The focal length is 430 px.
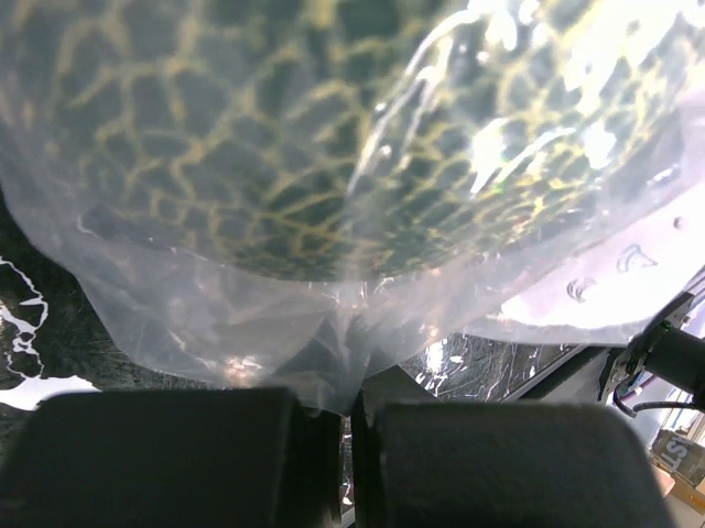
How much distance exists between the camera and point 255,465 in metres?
0.031

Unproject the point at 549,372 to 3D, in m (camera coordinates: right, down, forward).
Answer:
(0.181, 0.097, 0.395)

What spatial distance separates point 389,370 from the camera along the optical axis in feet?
0.309

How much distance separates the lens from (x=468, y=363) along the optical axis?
297mm

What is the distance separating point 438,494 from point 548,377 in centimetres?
42.6

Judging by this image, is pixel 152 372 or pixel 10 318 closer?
pixel 10 318

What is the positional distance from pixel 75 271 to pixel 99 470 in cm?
11.8

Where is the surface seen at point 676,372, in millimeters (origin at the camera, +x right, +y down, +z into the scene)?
(369, 120, 486)

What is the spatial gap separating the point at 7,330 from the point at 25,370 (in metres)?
0.015

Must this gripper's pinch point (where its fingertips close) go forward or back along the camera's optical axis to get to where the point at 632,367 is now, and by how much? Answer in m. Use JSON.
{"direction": "forward", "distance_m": 0.352}

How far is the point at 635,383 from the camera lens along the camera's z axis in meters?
0.537

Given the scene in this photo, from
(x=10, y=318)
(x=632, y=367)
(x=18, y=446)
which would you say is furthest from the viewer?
(x=632, y=367)

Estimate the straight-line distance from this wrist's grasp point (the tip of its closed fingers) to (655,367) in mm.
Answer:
518

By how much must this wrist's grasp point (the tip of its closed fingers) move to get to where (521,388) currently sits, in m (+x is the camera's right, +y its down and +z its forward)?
(0.147, 0.086, 0.222)

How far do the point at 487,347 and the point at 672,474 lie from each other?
90.1 cm

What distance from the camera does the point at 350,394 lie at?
0.080 metres

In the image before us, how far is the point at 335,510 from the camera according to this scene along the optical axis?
3.16 inches

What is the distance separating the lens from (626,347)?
475mm

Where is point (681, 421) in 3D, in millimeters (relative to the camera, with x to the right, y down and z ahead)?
(734, 346, 953)

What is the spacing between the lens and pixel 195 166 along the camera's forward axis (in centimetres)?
7.1

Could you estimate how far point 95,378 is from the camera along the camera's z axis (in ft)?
0.484

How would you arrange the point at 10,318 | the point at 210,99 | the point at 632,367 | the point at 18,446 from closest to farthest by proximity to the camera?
the point at 18,446, the point at 210,99, the point at 10,318, the point at 632,367

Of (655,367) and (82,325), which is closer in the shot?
(82,325)

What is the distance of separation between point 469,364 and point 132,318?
224mm

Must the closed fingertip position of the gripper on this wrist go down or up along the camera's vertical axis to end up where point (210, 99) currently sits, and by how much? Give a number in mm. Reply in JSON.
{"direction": "up", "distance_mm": 44}
